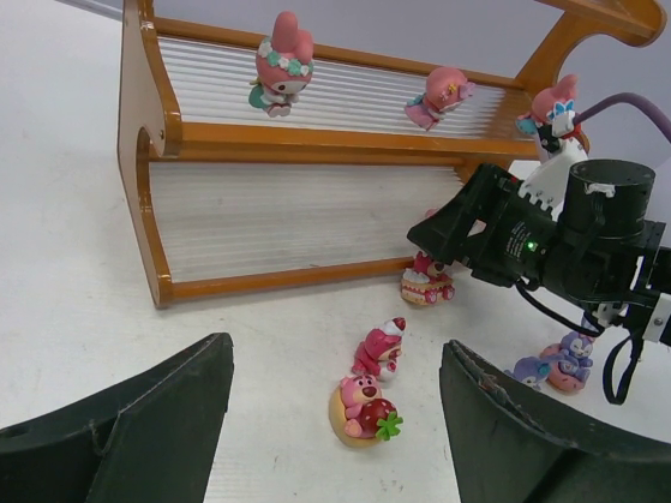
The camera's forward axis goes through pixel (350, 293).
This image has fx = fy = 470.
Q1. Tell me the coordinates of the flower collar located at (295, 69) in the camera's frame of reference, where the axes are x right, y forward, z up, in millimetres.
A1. (-39, 336, 161)

